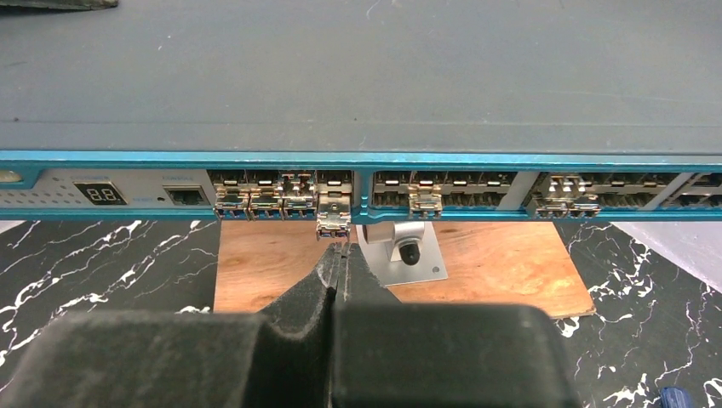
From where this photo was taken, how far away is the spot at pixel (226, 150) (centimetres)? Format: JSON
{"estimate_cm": 13.7}

